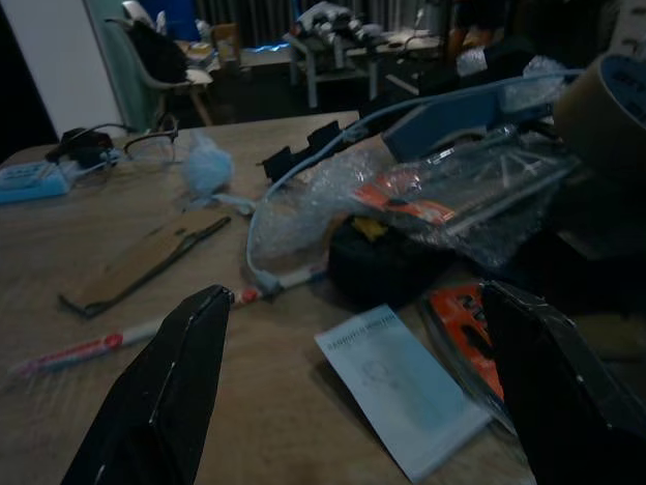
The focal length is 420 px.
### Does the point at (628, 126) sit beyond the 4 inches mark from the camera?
yes

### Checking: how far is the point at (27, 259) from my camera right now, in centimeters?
34.5

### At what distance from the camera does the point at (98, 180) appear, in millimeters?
479

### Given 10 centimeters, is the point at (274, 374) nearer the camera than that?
no

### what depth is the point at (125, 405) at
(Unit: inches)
2.7

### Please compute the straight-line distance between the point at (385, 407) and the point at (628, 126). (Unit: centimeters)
19.5

